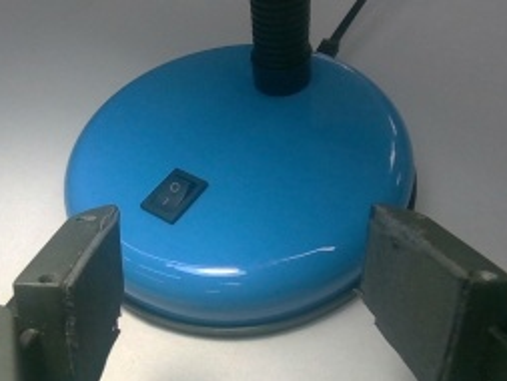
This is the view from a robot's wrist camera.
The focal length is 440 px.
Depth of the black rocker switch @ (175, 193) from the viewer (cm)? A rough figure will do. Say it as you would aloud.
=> Sixteen centimetres.
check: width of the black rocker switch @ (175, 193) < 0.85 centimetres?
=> Nope.
